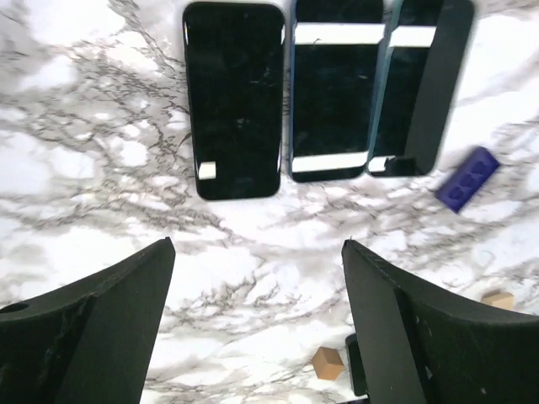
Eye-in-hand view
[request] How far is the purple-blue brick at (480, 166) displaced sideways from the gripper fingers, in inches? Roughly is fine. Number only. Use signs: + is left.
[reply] -8
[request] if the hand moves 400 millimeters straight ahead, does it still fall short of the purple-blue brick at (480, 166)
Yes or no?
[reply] No.
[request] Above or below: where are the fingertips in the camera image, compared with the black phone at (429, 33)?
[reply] Below.
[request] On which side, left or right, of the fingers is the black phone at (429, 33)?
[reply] right
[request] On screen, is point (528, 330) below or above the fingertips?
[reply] Below.
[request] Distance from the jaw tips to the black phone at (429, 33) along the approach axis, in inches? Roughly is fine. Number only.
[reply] 7
